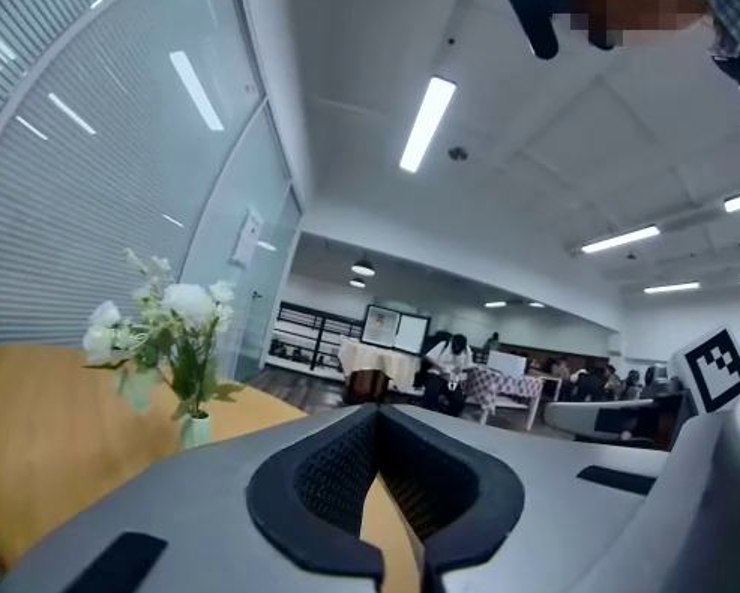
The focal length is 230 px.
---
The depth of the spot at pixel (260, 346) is 2.7 meters.
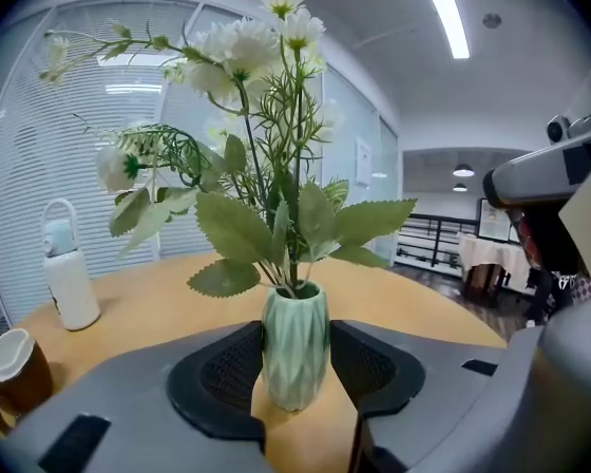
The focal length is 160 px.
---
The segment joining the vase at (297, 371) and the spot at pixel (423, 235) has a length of 3.4 meters.
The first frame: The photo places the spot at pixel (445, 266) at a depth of 3.4 meters.
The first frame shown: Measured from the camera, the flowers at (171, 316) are 0.2 meters away.
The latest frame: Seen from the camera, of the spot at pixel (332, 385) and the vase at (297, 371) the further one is the spot at pixel (332, 385).
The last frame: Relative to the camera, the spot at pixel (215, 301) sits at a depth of 0.3 meters.
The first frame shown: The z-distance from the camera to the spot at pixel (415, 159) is 2.1 meters.
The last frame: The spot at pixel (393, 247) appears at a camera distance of 2.4 meters.
